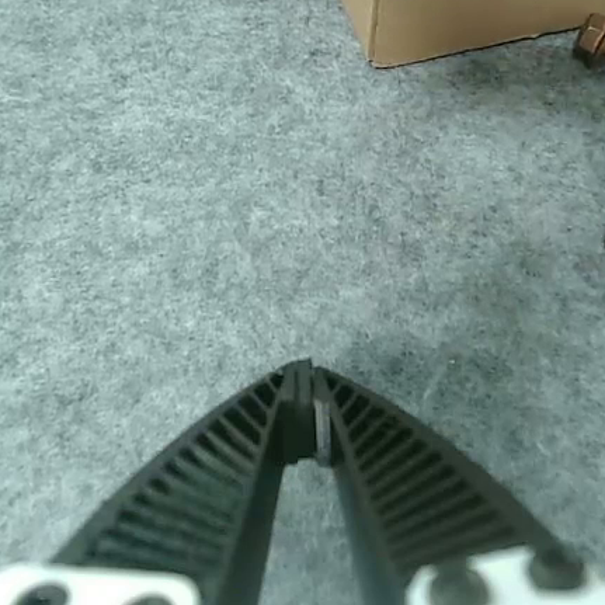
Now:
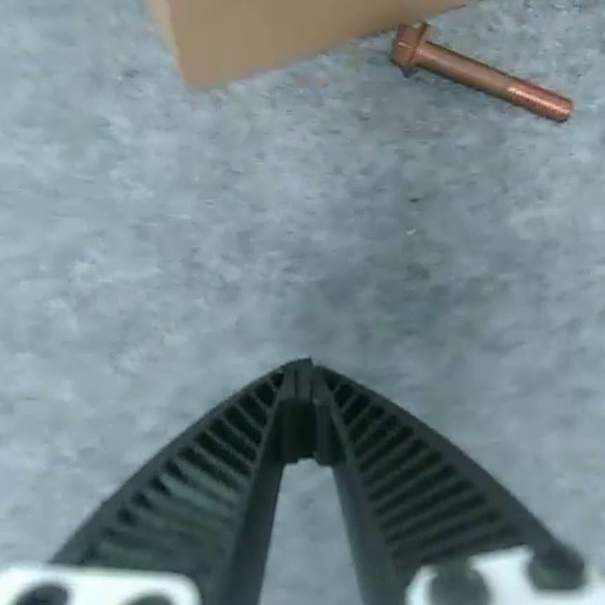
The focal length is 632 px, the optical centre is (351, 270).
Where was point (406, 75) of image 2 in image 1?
[590, 68]
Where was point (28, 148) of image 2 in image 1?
[214, 108]
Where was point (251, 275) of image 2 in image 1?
[432, 237]
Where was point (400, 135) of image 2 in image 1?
[588, 119]
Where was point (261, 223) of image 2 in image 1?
[442, 189]
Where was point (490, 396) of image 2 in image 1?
out of view
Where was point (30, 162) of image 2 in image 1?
[215, 119]
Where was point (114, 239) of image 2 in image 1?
[290, 192]
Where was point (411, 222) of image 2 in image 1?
out of view
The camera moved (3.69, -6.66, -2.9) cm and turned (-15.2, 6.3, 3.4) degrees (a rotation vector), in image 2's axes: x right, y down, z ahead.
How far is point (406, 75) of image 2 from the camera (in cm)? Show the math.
In image 1: (590, 68)
Lens distortion: small
Corrected for the turn = (590, 68) rotated by (15.2, -6.3, -3.4) degrees = (521, -141)
Parallax in y = -141 - 75 = -216 px
Pixels from centre = -141 - 270 = -411 px
Depth = (focal length · move down - pixels from centre · move ahead) / parallax = (632 · (-6.66) - (-411) · (-2.9)) / (-216) = (-4209.12 - 1191.9) / (-216) = -5401.02 / (-216) = 25.0 cm
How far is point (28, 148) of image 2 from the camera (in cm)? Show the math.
In image 1: (214, 108)
Lens distortion: small
Corrected for the turn = (214, 108) rotated by (15.2, -6.3, -3.4) degrees = (102, -86)
Parallax in y = -86 - 148 = -234 px
Pixels from centre = -86 - 270 = -356 px
Depth = (focal length · move down - pixels from centre · move ahead) / parallax = (632 · (-6.66) - (-356) · (-2.9)) / (-234) = (-4209.12 - 1032.4) / (-234) = -5241.52 / (-234) = 22.4 cm
